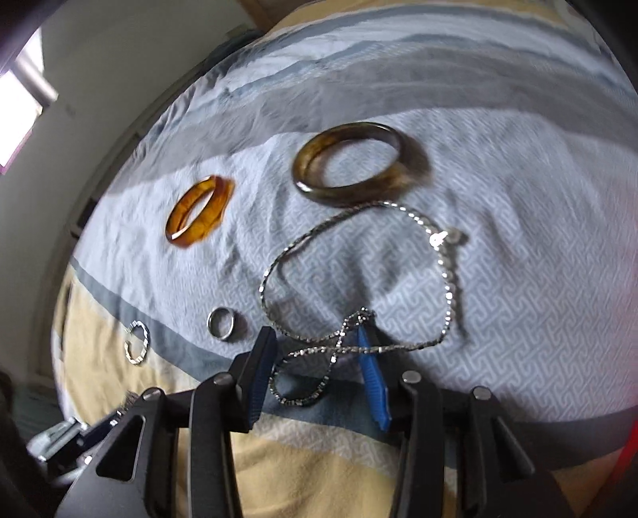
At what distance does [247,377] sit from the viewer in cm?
7.8

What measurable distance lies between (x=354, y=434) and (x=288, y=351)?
49mm

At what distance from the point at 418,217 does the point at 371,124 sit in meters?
0.08

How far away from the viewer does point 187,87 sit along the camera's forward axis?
1125 millimetres

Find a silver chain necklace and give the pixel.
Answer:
(359,279)

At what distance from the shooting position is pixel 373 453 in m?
0.07

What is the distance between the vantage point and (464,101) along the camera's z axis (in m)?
0.12

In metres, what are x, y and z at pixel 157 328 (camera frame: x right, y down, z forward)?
(-0.127, 0.048, 0.162)

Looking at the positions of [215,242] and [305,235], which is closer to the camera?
[305,235]

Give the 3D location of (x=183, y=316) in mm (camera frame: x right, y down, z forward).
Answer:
(-93, 34, 152)

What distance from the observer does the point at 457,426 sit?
0.197 ft

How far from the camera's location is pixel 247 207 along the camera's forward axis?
0.535 ft

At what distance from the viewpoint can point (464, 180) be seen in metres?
0.10

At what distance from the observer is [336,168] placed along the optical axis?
0.14m

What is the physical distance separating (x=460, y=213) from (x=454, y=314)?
49mm

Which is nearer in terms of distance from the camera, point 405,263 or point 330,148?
point 405,263

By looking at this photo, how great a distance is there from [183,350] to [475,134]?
0.773 feet
